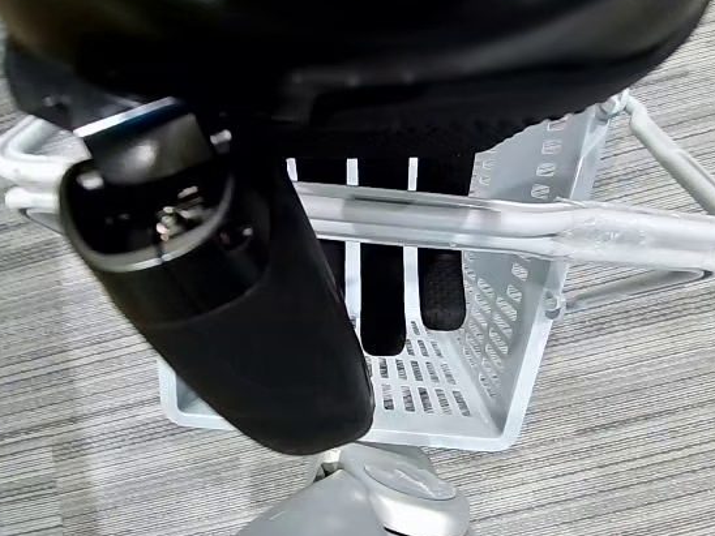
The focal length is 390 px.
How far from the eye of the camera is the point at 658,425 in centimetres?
54.7

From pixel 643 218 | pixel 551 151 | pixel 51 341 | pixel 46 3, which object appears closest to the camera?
pixel 46 3

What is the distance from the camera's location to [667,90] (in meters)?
0.63

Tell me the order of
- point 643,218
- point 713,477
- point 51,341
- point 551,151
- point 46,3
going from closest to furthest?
point 46,3 → point 643,218 → point 551,151 → point 713,477 → point 51,341

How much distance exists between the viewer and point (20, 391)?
618mm

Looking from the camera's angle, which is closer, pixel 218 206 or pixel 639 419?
pixel 218 206

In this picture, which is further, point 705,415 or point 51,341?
point 51,341

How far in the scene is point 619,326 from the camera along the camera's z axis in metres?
0.57

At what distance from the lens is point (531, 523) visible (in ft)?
1.75

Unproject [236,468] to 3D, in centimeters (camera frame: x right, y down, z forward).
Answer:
(-18.0, 30.0, 57.6)

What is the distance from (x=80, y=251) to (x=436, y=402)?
0.28m

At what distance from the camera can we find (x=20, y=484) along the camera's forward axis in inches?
23.30

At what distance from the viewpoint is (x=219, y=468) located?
22.76 inches

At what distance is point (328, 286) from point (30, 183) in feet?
0.41

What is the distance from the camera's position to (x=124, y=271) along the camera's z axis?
5.4 centimetres

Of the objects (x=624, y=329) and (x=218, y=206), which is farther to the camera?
(x=624, y=329)

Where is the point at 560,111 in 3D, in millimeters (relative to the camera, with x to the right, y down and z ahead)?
(33, -25, 65)

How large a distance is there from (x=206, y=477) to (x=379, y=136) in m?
0.65

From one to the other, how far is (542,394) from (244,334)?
602 mm

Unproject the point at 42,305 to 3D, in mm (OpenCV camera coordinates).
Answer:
(-517, 62, 641)

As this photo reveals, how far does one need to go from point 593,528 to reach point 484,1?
0.69 m

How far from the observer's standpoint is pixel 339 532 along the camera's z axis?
0.421 ft

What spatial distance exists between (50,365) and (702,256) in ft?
2.62
